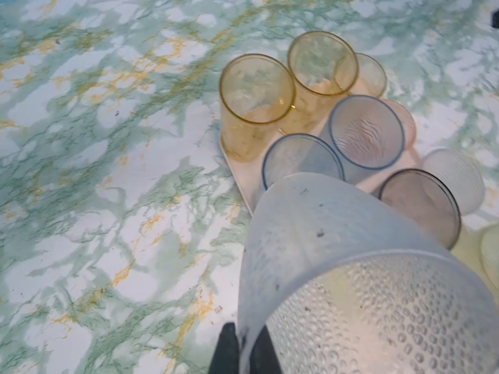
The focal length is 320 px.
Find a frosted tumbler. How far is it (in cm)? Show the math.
Pixel: (300, 153)
Edge pixels: (263, 163), (336, 154)
Apparent size = √((336 − 263)² + (163 − 154)²) = 74 px
Real size ≈ 7.6 cm
Depth = focal length × real size ÷ apparent size = 320 × 7.6 ÷ 74 = 32.9 cm
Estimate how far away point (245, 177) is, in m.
0.455
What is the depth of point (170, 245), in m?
0.417
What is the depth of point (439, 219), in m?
0.331
